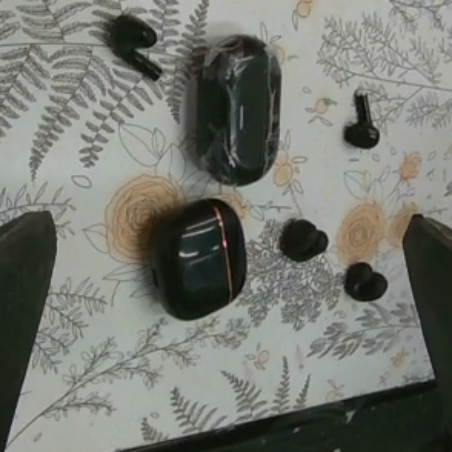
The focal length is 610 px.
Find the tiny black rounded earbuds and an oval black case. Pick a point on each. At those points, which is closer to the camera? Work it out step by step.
Tiny black rounded earbuds: at (303, 237), depth ≈ 31.4 cm
Oval black case: at (231, 108), depth ≈ 25.5 cm
Compare the depths: 25.5 < 31.4
Answer: oval black case
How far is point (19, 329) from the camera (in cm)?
12.7
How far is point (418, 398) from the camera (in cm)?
44.1
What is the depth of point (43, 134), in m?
0.23
